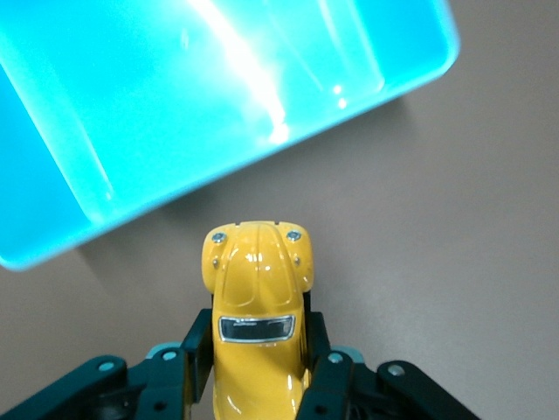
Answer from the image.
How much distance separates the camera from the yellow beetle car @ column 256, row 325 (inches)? From where the picture was taken, the yellow beetle car @ column 256, row 325 is about 5 inches away.
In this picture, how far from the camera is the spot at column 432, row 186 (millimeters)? The distance from the camera to the spot at column 432, row 186 is 322 millimeters.
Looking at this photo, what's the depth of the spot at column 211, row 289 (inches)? The spot at column 211, row 289 lies at roughly 6 inches from the camera.
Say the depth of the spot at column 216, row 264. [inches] Relative to the camera, the spot at column 216, row 264 sits at a depth of 6 inches.
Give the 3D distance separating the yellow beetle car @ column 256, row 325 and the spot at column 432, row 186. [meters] The Euclidean distance from the yellow beetle car @ column 256, row 325 to the spot at column 432, row 186 measures 0.25 meters.
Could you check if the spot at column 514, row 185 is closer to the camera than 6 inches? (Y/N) N
